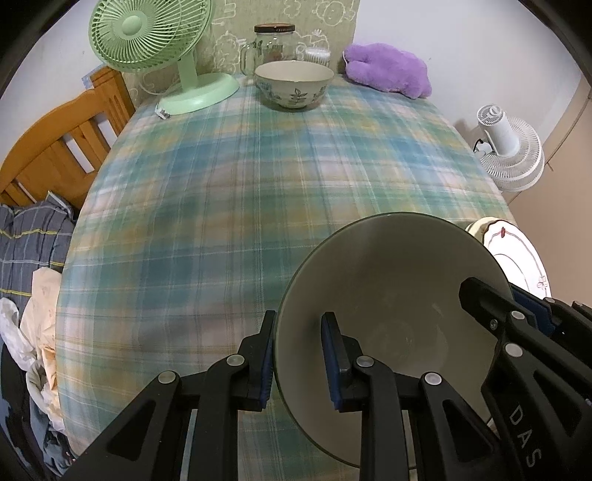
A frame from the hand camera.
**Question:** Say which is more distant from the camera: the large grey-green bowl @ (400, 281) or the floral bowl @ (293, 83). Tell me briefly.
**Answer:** That's the floral bowl.

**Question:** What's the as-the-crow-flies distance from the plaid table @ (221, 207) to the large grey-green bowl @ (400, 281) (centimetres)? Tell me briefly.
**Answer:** Around 18.5 cm.

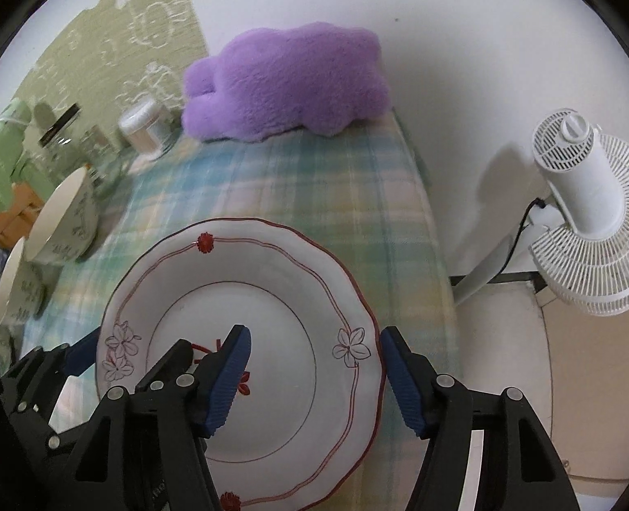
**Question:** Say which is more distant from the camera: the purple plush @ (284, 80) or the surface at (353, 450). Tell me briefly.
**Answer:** That's the purple plush @ (284, 80).

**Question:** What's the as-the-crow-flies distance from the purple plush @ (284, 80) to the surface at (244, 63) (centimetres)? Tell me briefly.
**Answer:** Around 4.5 cm.

